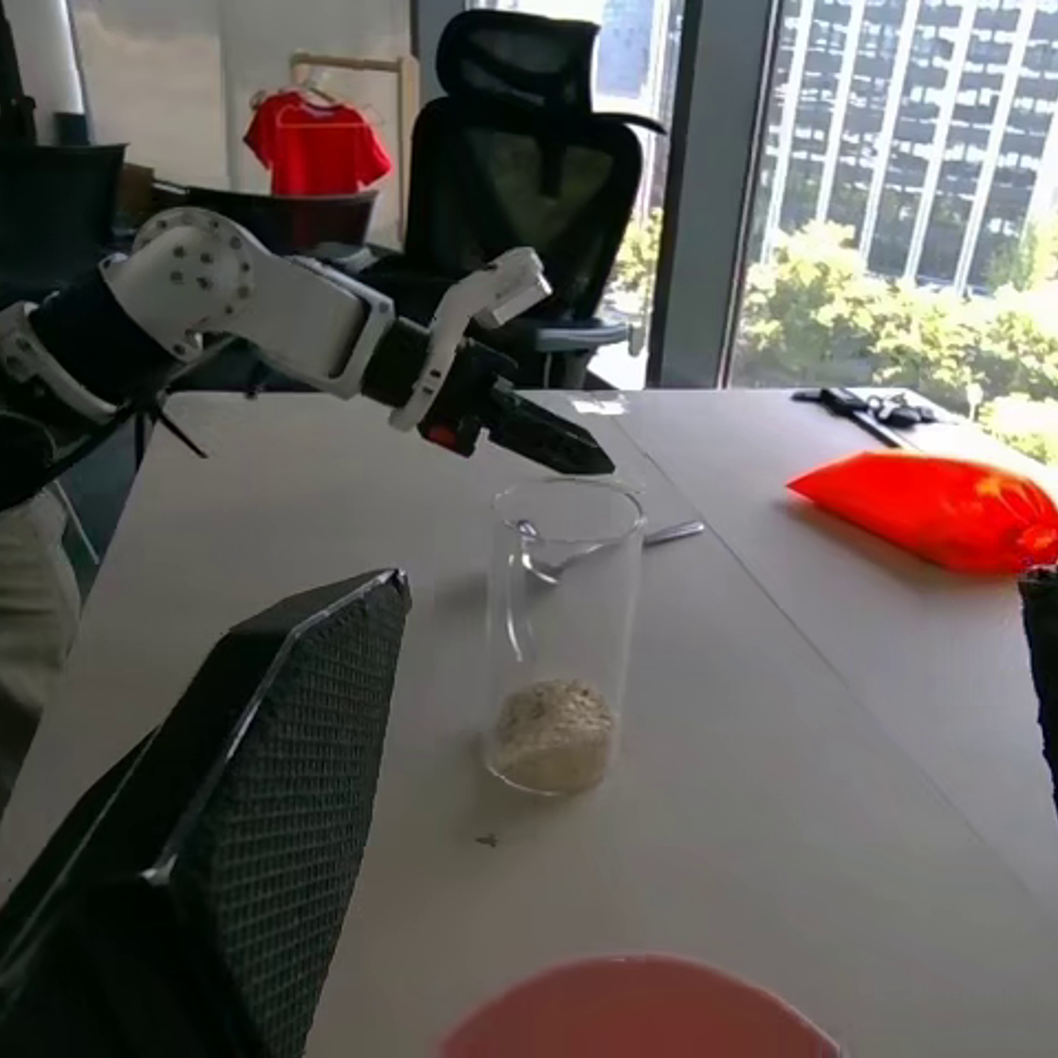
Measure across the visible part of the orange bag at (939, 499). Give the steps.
Actual size: about 7.5 cm
Endpoints: (926, 556), (950, 459)
Size in pixels = sqrt((950 - 926)^2 + (556 - 459)^2) = 100 px
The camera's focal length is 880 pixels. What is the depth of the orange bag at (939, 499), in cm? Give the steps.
Distance from the camera = focal length * actual size / size in pixels = 880 * 7.5 / 100 = 66.0 cm
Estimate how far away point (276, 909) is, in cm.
6.6
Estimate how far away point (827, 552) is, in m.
0.63
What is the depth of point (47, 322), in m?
0.41
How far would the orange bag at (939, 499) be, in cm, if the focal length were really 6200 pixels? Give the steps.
Distance from the camera = focal length * actual size / size in pixels = 6200 * 7.5 / 100 = 465.0 cm
